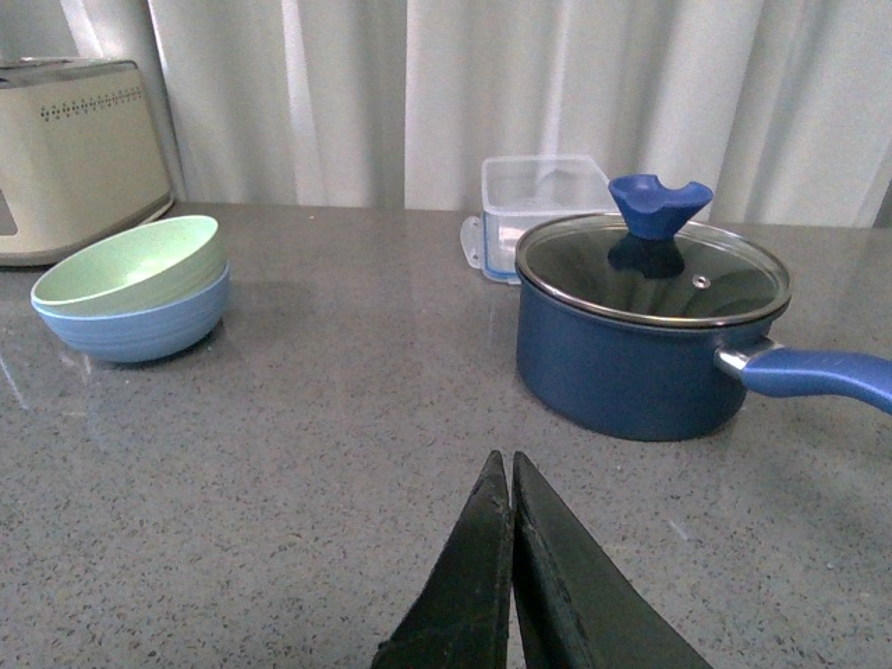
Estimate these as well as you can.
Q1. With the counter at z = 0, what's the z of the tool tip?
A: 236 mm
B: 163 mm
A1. B: 163 mm

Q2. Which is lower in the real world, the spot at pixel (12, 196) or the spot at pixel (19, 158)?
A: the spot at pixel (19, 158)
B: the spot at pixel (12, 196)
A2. B: the spot at pixel (12, 196)

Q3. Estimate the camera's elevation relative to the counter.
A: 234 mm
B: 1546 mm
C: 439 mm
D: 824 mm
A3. A: 234 mm

